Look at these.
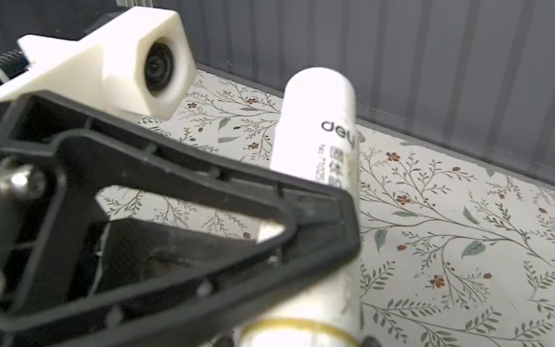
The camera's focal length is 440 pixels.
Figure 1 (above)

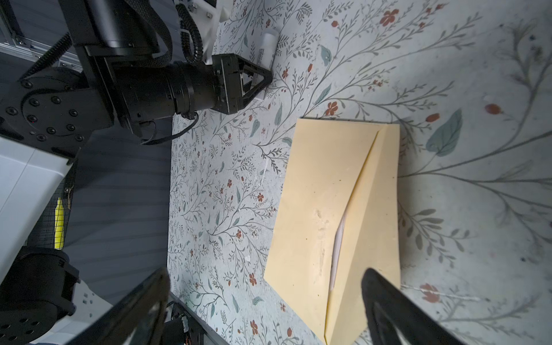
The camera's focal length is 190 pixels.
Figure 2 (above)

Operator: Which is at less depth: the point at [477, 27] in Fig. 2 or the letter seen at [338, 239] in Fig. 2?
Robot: the point at [477, 27] in Fig. 2
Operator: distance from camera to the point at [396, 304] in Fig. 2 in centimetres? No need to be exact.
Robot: 7 centimetres
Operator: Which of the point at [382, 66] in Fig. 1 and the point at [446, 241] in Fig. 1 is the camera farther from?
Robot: the point at [382, 66] in Fig. 1
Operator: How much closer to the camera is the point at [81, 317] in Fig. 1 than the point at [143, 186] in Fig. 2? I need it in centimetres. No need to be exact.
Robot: 68 centimetres
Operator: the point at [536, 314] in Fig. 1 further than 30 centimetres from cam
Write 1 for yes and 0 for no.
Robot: 1
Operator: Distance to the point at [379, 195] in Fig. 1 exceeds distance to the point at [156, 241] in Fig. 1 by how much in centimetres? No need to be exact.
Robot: 39 centimetres
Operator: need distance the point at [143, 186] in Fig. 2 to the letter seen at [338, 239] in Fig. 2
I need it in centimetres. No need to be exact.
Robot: 78 centimetres
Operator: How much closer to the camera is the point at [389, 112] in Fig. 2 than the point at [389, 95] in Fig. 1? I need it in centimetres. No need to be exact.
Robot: 45 centimetres
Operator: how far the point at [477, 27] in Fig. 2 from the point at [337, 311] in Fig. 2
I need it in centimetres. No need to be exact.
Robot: 25 centimetres
